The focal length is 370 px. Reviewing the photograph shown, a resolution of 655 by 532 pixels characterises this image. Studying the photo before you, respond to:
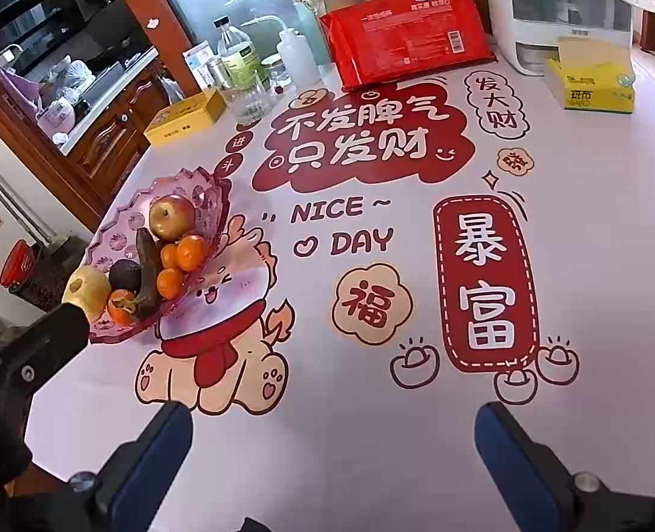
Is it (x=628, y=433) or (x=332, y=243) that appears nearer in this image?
(x=628, y=433)

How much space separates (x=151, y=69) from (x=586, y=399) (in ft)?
7.336

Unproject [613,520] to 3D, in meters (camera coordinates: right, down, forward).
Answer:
(0.064, 0.054, 0.047)

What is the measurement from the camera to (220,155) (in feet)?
2.058

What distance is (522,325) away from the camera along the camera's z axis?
0.298 m

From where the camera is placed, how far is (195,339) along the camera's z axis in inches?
15.80

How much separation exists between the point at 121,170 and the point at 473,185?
163.0 centimetres

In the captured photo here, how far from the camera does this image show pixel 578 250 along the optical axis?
32.0 cm

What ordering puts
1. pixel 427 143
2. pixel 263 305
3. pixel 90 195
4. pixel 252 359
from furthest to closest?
1. pixel 90 195
2. pixel 427 143
3. pixel 263 305
4. pixel 252 359

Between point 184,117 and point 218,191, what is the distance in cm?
38.4

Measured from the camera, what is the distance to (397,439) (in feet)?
0.909

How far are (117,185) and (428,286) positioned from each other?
5.293ft

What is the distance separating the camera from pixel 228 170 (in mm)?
584

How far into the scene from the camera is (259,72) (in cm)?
70.2

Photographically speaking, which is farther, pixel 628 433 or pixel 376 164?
pixel 376 164

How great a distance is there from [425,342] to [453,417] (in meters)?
0.074

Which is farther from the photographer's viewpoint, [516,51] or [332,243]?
[516,51]

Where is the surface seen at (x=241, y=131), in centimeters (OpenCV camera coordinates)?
(-16.3, -26.0, 65.7)

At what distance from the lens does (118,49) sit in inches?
63.58

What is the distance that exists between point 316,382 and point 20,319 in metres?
1.667

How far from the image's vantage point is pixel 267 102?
2.160 ft

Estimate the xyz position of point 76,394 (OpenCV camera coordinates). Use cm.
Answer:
(-36.5, 17.6, 41.5)

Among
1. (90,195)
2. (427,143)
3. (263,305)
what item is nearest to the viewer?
(263,305)
